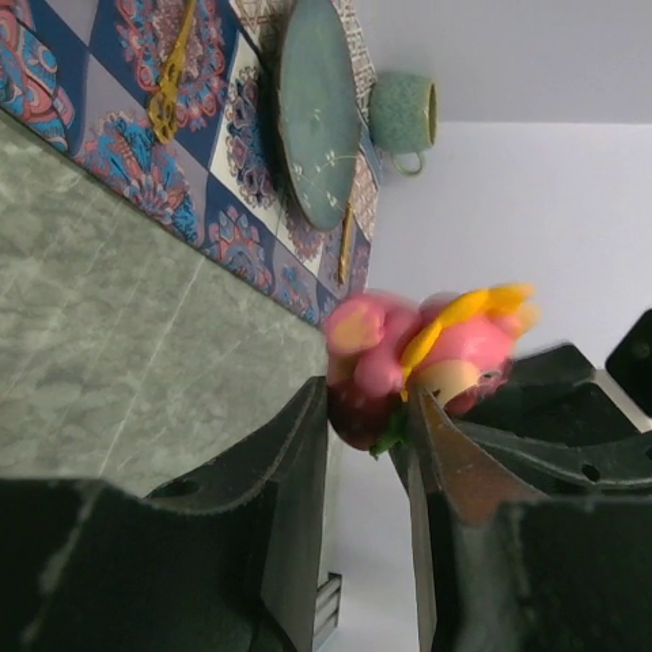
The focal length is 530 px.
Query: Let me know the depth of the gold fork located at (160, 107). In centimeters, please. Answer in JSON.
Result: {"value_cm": 30.9}
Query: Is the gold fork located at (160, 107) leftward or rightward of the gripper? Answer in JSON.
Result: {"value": "left"}
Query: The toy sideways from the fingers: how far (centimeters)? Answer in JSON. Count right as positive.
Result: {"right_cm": 2.1}
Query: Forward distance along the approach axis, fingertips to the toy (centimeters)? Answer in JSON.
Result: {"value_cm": 0.9}
